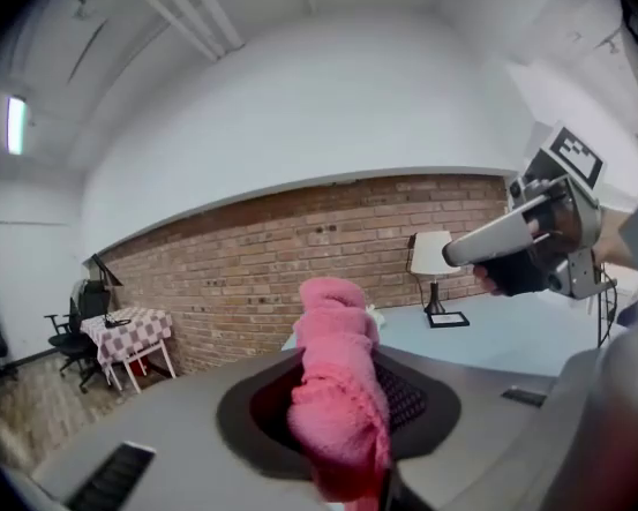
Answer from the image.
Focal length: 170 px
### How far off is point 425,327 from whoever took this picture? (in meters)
roughly 0.570 m

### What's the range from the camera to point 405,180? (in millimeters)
roughly 788 mm

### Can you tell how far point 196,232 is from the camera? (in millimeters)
roughly 1043 mm

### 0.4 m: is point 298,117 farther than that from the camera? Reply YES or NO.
YES

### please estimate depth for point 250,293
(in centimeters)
roughly 97.5 cm

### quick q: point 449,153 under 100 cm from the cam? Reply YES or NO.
YES

